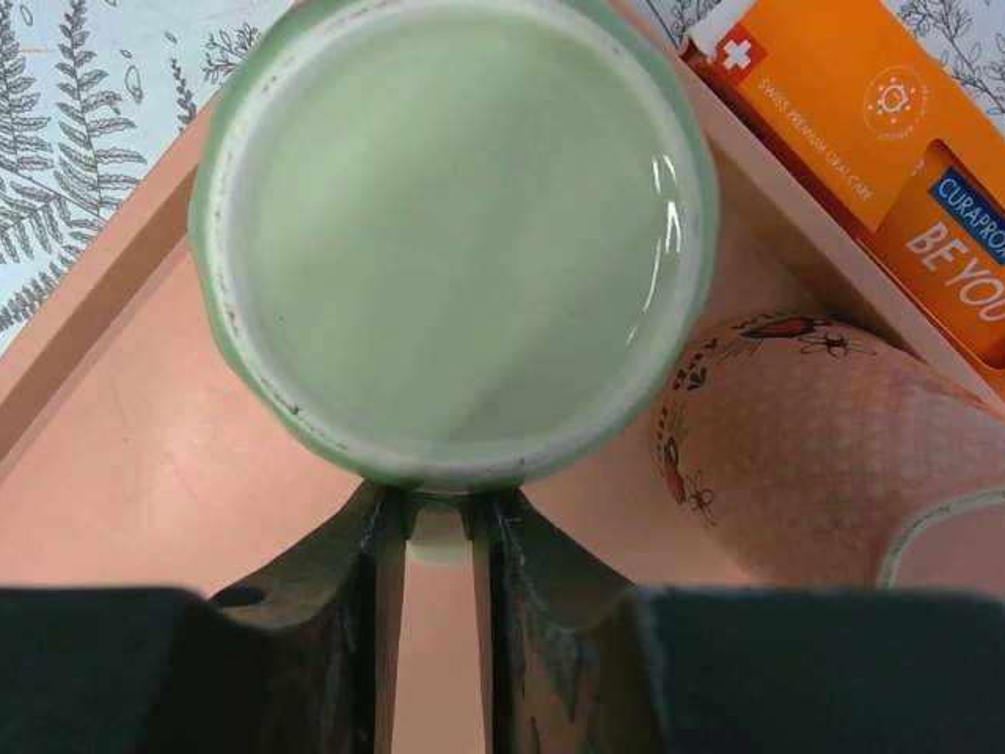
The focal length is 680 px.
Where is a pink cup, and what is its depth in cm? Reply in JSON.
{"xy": [859, 479], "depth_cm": 12.4}
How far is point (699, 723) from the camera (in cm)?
2.9
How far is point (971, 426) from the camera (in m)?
0.125
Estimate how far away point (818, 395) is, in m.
0.143
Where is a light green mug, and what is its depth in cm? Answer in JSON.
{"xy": [457, 195], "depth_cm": 9.7}
